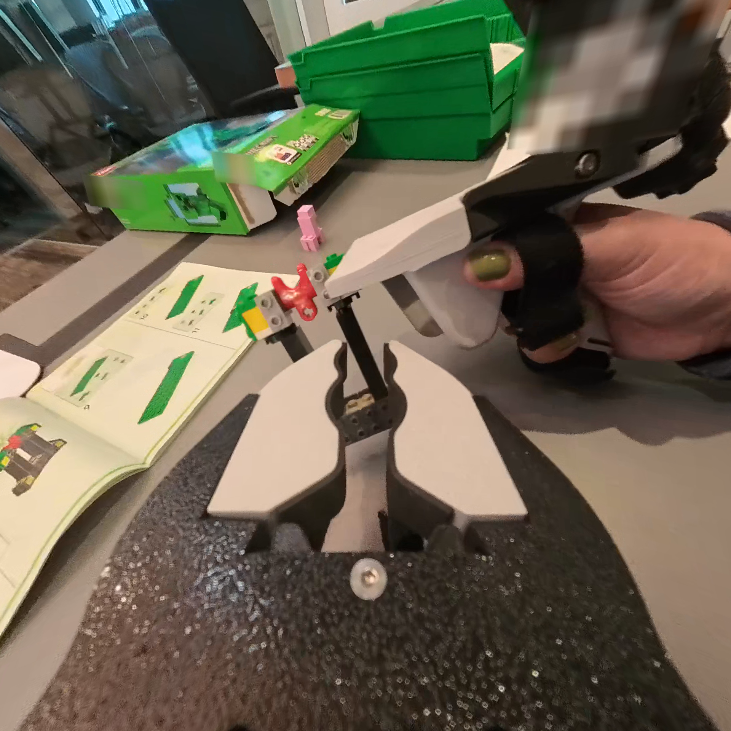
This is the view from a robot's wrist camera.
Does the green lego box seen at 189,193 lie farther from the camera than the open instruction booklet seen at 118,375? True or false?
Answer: True
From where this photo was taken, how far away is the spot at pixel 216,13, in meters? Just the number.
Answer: 1.003
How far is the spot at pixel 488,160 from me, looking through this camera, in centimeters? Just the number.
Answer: 39.2
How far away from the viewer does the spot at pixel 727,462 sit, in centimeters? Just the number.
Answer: 14.3
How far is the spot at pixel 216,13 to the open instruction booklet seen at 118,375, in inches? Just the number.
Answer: 55.3
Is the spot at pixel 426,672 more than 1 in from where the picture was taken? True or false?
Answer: True
